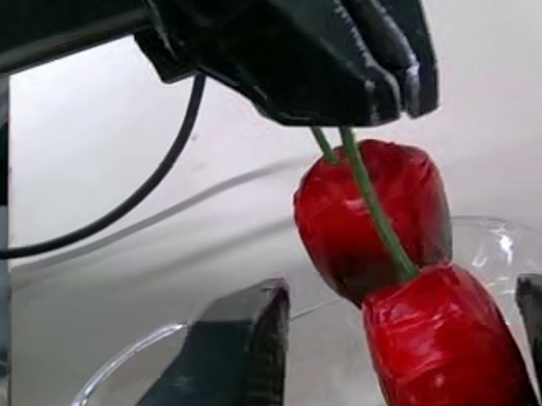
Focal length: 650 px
Which is farther away in this picture, the point at [431, 184] or the point at [338, 110]?
=> the point at [431, 184]
If I'm looking through this camera, how far away is the point at [405, 302] (millimetres)?
=> about 83 millimetres
Is the point at [231, 270] at a shallower depth than the point at [420, 158]? Write 1 for yes and 0 for no.
=> 0
Camera distance of the point at [408, 304] (millimetres)?
=> about 83 millimetres
